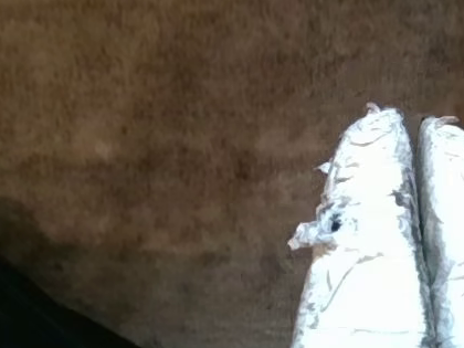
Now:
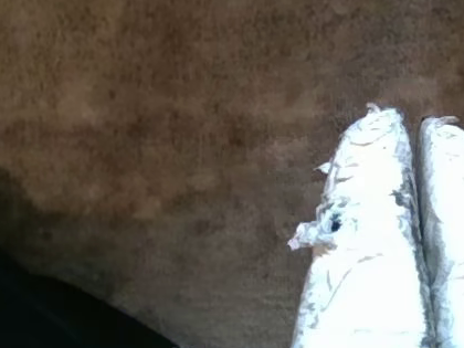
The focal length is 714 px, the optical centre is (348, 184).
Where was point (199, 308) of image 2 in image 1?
[204, 339]
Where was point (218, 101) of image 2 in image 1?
[225, 136]
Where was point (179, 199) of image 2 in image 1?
[186, 231]
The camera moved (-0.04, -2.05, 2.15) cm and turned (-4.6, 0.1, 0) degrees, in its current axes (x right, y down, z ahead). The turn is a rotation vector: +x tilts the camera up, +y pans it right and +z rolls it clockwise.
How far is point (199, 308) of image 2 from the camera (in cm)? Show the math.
Same point in image 1: (204, 339)
Lens distortion: small
Corrected for the turn = (204, 339) rotated by (4.6, -0.1, 0) degrees = (205, 280)
Disparity in y = 280 - 308 = -28 px
Pixels from centre = 280 - 184 = 96 px
Depth = (focal length * move down - pixels from centre * move ahead) / disparity = (714 * (-2.05) - 96 * 2.15) / (-28) = (-1463.7 - 206.4) / (-28) = -1670.1 / (-28) = 59.6 cm
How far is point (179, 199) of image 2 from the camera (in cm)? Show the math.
Same point in image 1: (186, 231)
Lens distortion: small
Corrected for the turn = (186, 231) rotated by (4.6, -0.1, 0) degrees = (185, 174)
Disparity in y = 174 - 199 = -25 px
Pixels from centre = 174 - 184 = -10 px
Depth = (focal length * move down - pixels from centre * move ahead) / disparity = (714 * (-2.05) - (-10) * 2.15) / (-25) = (-1463.7 - (-21.5)) / (-25) = -1442.2 / (-25) = 57.7 cm
